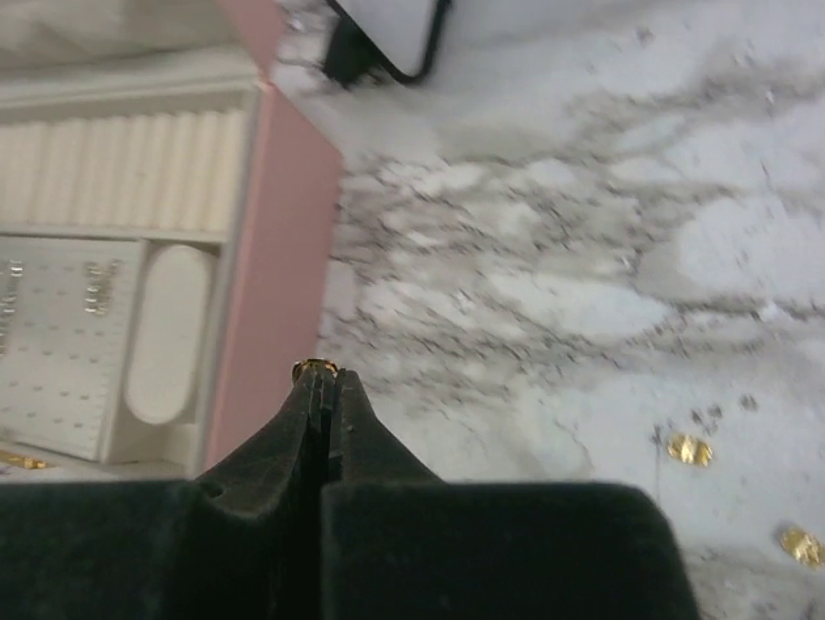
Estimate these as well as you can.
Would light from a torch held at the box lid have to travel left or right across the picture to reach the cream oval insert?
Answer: right
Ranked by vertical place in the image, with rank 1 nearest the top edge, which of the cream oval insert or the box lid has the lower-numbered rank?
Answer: the box lid
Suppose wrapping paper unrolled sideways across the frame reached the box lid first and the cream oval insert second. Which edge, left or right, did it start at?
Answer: left
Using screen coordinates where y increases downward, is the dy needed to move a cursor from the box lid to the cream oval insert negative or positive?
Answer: positive
